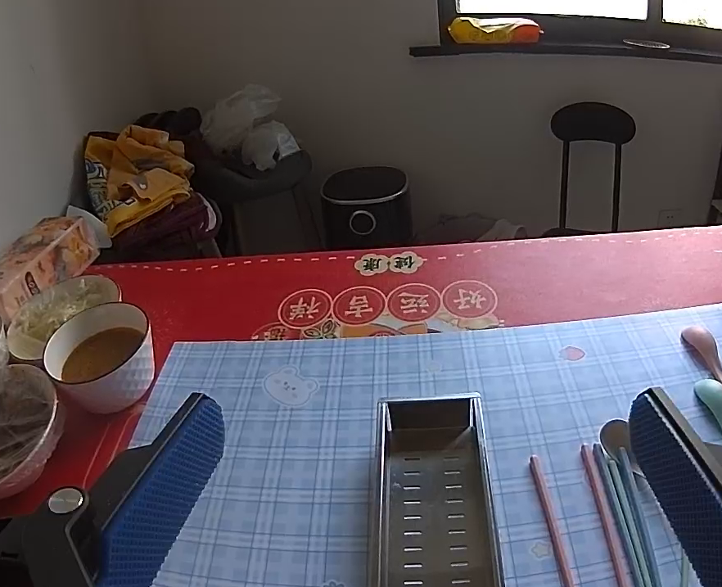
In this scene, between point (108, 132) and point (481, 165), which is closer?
point (108, 132)

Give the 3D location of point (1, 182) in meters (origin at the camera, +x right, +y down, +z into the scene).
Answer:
(-0.679, -0.184, 0.747)

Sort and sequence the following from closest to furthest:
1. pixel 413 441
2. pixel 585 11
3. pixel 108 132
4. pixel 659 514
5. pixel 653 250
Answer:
pixel 659 514, pixel 413 441, pixel 653 250, pixel 108 132, pixel 585 11

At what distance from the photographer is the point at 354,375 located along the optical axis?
0.56 m

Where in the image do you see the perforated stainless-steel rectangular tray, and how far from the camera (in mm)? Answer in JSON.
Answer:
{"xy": [439, 549], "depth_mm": 375}

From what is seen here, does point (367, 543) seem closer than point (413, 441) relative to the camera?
Yes

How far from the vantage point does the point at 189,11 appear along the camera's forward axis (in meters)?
1.20

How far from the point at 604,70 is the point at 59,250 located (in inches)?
55.18

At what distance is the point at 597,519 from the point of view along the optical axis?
0.37m

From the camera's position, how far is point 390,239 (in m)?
1.31

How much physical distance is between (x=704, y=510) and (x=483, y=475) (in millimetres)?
338

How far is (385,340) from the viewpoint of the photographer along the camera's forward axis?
60.3cm

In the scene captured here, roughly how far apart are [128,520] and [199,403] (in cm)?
3.8

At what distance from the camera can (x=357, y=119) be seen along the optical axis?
52.91 inches

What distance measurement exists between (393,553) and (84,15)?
1241 mm

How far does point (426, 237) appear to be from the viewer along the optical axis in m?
1.50

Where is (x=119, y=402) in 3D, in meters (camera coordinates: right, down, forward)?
(-0.279, 0.128, 0.523)

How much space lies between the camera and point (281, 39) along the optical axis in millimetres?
1237
